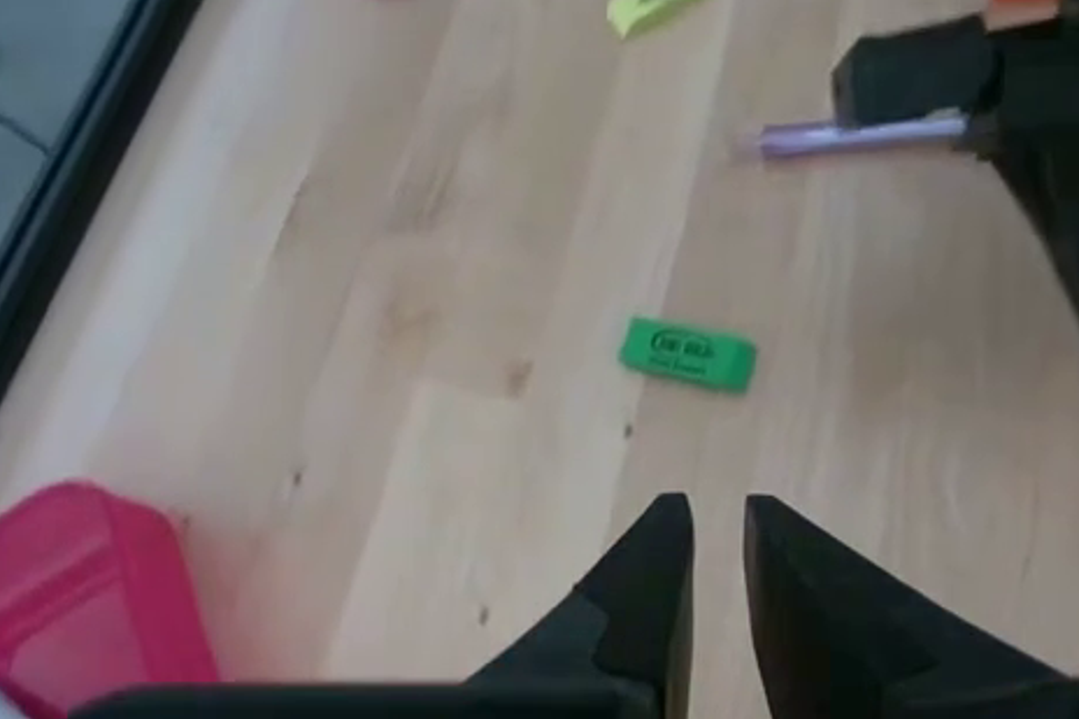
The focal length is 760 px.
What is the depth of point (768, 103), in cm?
31.8
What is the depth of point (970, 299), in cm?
27.3
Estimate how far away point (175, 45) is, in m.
0.402
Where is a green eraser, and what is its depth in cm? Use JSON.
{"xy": [691, 354], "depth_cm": 28.0}
